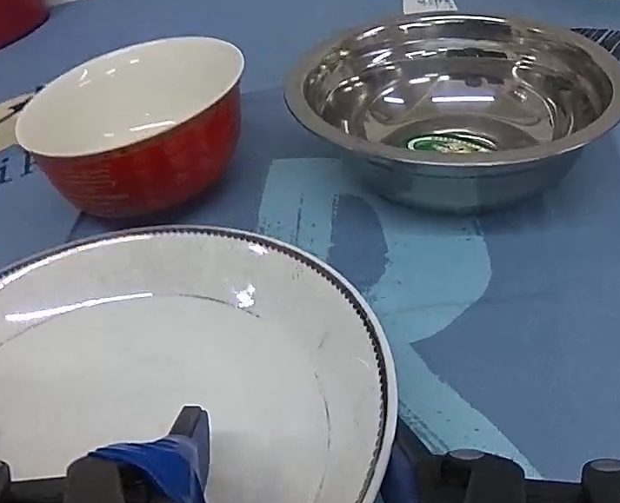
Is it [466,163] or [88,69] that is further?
[88,69]

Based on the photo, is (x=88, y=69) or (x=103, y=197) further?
(x=88, y=69)

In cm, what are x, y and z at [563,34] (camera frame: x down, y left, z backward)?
(-10.3, -12.0, -27.8)

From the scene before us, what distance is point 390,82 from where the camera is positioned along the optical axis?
29.8 cm

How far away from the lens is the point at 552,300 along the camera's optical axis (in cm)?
21.7

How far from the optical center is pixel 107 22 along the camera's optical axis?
1.792ft

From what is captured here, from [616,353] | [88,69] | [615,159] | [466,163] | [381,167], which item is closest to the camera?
[616,353]

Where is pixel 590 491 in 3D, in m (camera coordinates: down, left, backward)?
(0.032, -0.038, -0.077)

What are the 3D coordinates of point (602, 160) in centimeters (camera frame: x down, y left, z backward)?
(-4.2, -13.4, -27.6)

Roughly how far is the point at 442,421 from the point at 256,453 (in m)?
0.06

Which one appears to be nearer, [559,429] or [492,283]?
[559,429]

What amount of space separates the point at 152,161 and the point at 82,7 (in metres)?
0.46

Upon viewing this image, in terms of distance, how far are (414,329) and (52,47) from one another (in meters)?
0.45

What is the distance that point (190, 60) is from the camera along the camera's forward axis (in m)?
0.31

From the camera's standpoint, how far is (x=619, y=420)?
176mm

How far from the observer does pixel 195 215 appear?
0.28m

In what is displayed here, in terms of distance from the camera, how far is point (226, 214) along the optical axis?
0.28 metres

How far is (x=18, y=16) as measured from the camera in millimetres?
567

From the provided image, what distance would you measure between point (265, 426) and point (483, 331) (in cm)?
8.9

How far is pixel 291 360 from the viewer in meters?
0.17

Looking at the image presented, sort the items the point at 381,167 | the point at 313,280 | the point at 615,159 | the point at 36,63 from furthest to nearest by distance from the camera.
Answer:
1. the point at 36,63
2. the point at 615,159
3. the point at 381,167
4. the point at 313,280

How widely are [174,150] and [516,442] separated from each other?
0.539ft

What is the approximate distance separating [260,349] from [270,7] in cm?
38.9
